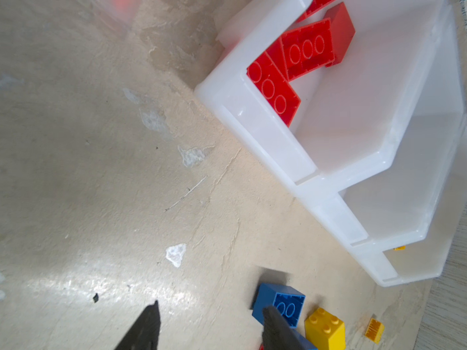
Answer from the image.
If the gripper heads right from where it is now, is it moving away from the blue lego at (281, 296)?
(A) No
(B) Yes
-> (A)
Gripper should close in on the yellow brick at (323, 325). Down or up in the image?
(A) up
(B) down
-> (B)
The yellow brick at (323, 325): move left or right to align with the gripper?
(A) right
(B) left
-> (B)
